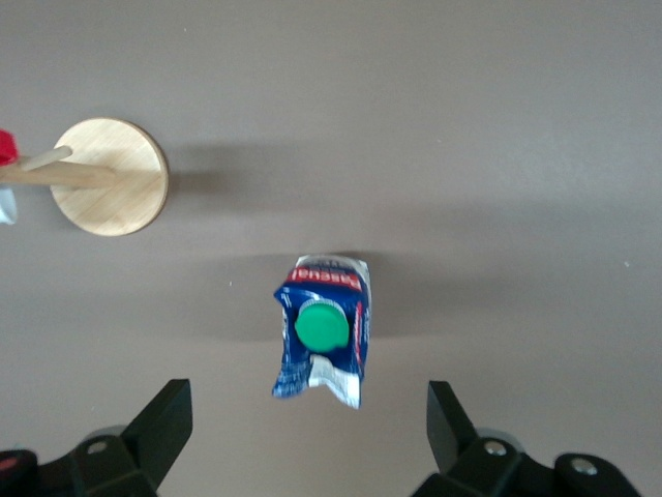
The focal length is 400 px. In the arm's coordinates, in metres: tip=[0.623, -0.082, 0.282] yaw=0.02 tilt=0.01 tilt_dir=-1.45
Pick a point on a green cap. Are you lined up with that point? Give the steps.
Green cap: pixel (323, 326)
Spot straight below the gripper: (318, 334)
Gap right in the picture ≈ 0.003 m
Gap up in the picture ≈ 0.005 m
Picture right, in the arm's axes = (cos(yaw), sin(yaw)) = (cos(0.02), sin(0.02)) = (1.000, 0.020)
Picture up, in the arm's axes = (-sin(yaw), cos(yaw)) = (-0.020, 1.000)
Move = gap right × picture right + gap up × picture up = 0.003 × (1.000, 0.020) + 0.005 × (-0.020, 1.000) = (0.003, 0.005) m
Goal = tip + move = (0.623, -0.082) + (0.003, 0.005) = (0.626, -0.077) m
Distance to move = √(0.003² + 0.005²) = 0.006 m
Lined up (within 0.02 m)? 0.006 < 0.02, so yes
